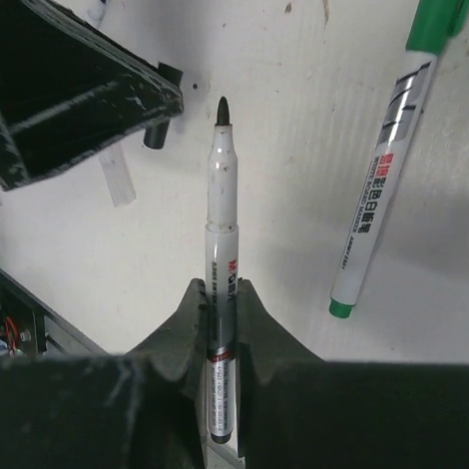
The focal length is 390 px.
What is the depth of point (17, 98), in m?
0.132
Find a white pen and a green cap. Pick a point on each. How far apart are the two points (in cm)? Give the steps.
White pen: pixel (221, 232), depth ≈ 10.9 cm
Green cap: pixel (440, 19), depth ≈ 11.6 cm
Gap in the image plane ≈ 9.3 cm
Depth gap = 11.6 - 10.9 = 0.7 cm
Distance = sqrt(gap in the image plane^2 + depth gap^2) = sqrt(9.3^2 + 0.7^2) = 9.3 cm
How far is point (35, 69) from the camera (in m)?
0.132
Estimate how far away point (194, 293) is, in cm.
12.3
